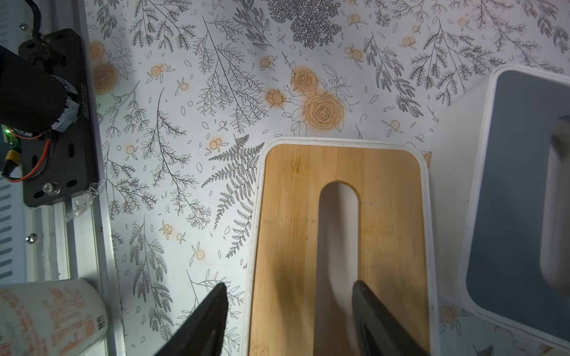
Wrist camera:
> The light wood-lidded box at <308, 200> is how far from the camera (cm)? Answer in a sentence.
Measured from the camera, the light wood-lidded box at <308, 200> is 14 cm away.
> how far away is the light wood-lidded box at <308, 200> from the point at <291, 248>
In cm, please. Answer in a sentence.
distance from the point at <291, 248> to the light wood-lidded box at <308, 200> is roughly 3 cm
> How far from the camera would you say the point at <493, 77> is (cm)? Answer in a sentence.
From where the picture was taken, the point at <493, 77> is about 16 cm away.
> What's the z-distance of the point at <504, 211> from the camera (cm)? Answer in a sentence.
The camera sees the point at <504, 211> at a depth of 14 cm.
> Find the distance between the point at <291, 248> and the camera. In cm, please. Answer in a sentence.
From the viewpoint of this photo, the point at <291, 248> is 13 cm away.
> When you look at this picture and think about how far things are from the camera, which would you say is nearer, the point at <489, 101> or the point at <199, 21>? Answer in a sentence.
Measured from the camera, the closer of the point at <489, 101> and the point at <199, 21> is the point at <489, 101>.
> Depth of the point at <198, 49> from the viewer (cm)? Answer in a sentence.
The camera sees the point at <198, 49> at a depth of 24 cm.
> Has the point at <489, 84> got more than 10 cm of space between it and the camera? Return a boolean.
True
